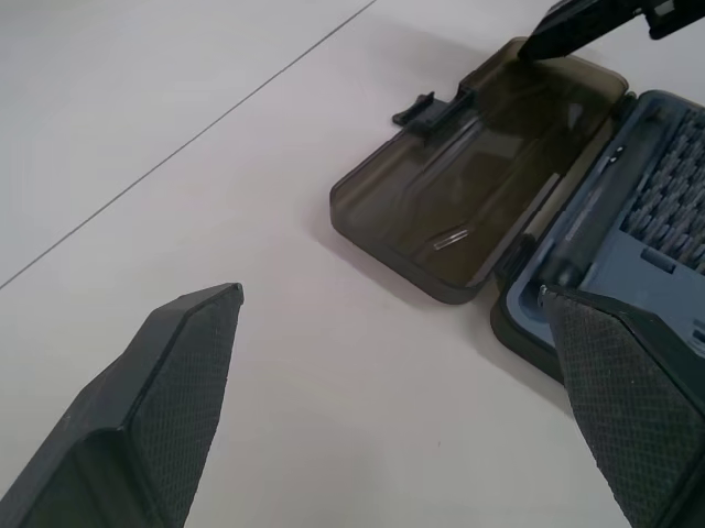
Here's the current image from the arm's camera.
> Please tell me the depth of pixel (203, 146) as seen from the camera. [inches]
9.4 in
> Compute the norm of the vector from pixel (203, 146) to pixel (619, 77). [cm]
25.6 cm
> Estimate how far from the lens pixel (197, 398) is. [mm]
74 mm
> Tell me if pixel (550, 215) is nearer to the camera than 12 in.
yes
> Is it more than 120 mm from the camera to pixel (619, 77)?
yes
